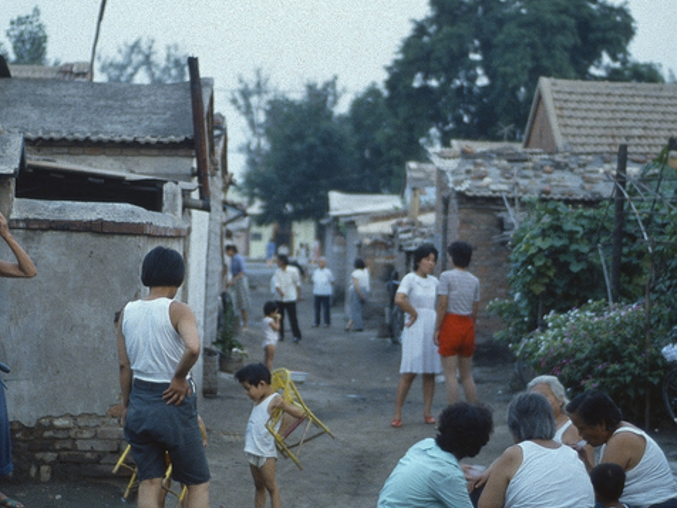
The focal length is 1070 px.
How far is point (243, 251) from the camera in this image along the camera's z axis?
196 ft

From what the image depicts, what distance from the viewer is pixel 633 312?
11.7m

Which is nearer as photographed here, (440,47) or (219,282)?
(219,282)

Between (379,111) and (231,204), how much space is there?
2654 cm

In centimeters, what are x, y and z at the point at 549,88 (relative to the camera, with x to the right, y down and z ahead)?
(555, -433, 2840)

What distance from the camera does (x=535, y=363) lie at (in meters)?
12.0

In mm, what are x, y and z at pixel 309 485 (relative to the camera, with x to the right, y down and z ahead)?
(-243, 1927, 8890)

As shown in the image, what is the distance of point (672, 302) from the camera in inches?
464

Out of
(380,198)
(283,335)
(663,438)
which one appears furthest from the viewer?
(380,198)

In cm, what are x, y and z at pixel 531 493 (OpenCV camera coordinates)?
(86, 107, 480)

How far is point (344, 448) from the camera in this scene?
414 inches

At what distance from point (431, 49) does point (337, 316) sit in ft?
54.4

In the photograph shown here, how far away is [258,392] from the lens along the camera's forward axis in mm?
7243

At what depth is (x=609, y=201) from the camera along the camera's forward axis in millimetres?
14189

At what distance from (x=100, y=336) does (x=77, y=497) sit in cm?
117

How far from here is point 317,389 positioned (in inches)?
600

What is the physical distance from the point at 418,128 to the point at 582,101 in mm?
17232

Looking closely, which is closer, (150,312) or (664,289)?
(150,312)

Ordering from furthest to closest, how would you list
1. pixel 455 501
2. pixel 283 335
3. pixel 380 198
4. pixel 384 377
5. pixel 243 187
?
pixel 243 187 > pixel 380 198 > pixel 283 335 > pixel 384 377 > pixel 455 501

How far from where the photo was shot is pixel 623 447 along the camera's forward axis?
5.55 meters

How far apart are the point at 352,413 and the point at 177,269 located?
7.35 metres

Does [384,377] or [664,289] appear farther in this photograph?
[384,377]

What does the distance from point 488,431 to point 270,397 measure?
7.09 feet
